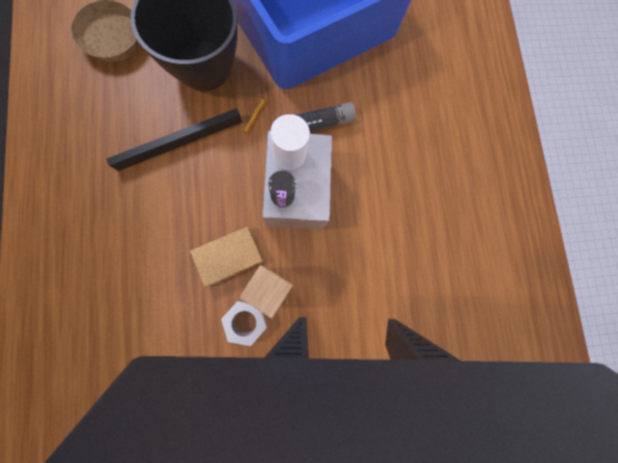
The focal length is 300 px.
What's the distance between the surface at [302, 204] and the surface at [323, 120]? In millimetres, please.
113 millimetres

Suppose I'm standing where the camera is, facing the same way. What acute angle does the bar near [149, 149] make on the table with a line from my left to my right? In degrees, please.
26 deg

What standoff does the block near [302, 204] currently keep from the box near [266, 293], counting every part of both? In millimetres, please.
45 millimetres

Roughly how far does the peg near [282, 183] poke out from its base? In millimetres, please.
35 millimetres

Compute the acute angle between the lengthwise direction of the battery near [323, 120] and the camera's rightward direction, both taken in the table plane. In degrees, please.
16 deg

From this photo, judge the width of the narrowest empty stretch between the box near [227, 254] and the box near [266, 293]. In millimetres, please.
8 millimetres

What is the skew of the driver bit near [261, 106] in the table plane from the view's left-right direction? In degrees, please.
63 deg

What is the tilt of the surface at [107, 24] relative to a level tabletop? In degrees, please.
0 deg

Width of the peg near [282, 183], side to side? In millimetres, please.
23 millimetres

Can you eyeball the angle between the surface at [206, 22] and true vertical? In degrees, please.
18 deg

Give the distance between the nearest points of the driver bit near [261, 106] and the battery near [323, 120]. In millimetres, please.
37 millimetres

